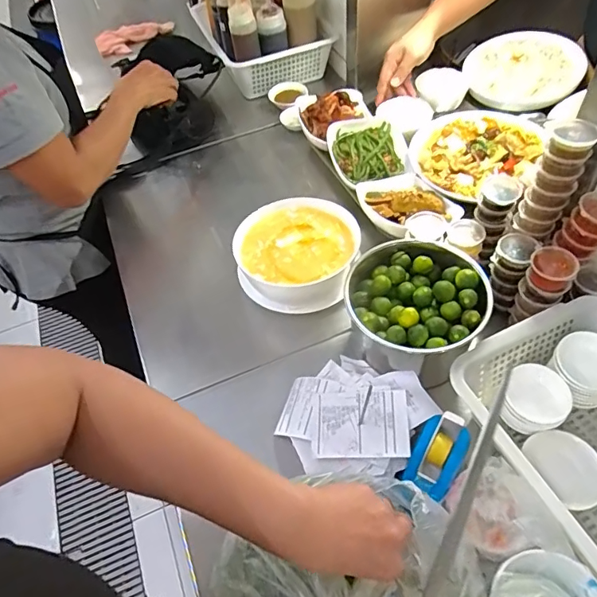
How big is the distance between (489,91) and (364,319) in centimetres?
65.4

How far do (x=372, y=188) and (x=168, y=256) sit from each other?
451mm

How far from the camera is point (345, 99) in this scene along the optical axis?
36.97 inches

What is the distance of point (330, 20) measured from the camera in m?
1.127

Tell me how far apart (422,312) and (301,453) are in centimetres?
22.7

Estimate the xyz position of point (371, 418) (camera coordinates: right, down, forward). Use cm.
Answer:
(8.6, 14.1, 56.8)

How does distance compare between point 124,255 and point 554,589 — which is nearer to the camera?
point 554,589

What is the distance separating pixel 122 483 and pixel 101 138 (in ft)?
1.882

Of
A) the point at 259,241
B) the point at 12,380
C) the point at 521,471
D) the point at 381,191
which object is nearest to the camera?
the point at 12,380

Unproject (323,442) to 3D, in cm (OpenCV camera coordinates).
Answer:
(3.0, 17.1, 57.0)

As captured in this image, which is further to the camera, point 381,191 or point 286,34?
point 286,34

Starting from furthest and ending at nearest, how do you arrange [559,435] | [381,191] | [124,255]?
[124,255]
[381,191]
[559,435]

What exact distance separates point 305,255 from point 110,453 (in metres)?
0.418

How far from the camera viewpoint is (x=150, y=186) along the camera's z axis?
3.303ft

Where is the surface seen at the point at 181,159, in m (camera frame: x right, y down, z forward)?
(-0.251, -0.297, 1.031)

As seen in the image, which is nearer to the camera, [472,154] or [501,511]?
[501,511]

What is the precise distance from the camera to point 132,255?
0.995m

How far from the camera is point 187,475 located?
395 mm

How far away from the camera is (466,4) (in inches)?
36.26

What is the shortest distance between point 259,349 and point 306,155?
0.470 metres

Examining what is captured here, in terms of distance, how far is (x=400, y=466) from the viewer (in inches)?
21.68

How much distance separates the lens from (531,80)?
0.952 metres

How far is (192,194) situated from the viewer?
3.381 ft
